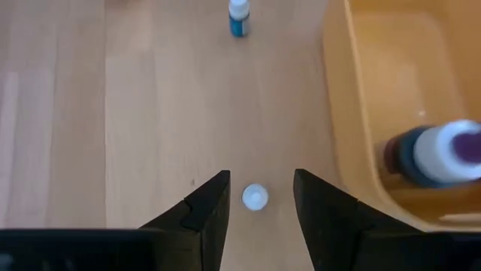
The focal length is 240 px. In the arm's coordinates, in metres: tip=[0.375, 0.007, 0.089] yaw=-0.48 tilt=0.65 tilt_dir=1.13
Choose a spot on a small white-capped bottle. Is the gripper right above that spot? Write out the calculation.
Small white-capped bottle: at (255, 197)
Where the gripper would land: (260, 191)
Offset right in the picture ≈ -0.004 m
Offset up in the picture ≈ -0.004 m
Picture right, in the arm's axes = (cos(yaw), sin(yaw)) = (cos(-0.48), sin(-0.48)) = (0.887, -0.462)
Picture up, in the arm's axes = (-sin(yaw), cos(yaw)) = (0.462, 0.887)
Move = offset right × picture right + offset up × picture up = -0.004 × (0.887, -0.462) + (-0.004) × (0.462, 0.887) = (-0.005, -0.002) m
Target = tip + move = (0.375, 0.007) + (-0.005, -0.002) = (0.370, 0.005) m
Length of the move = √((-0.005)² + (-0.002)²) = 0.005 m
Lined up (within 0.02 m)? 0.005 < 0.02, so yes
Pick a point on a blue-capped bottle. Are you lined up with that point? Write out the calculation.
Blue-capped bottle: at (239, 17)
Where the gripper would land: (260, 191)
Offset right in the picture ≈ -0.014 m
Offset up in the picture ≈ 0.151 m
Picture right, in the arm's axes = (cos(yaw), sin(yaw)) = (cos(-0.48), sin(-0.48)) = (0.887, -0.462)
Picture up, in the arm's axes = (-sin(yaw), cos(yaw)) = (0.462, 0.887)
Move = offset right × picture right + offset up × picture up = -0.014 × (0.887, -0.462) + 0.151 × (0.462, 0.887) = (0.057, 0.140) m
Target = tip + move = (0.375, 0.007) + (0.057, 0.140) = (0.432, 0.147) m
Length of the move = √(0.057² + 0.140²) = 0.151 m
Lined up (within 0.02 m)? 0.151 ≥ 0.02, so no
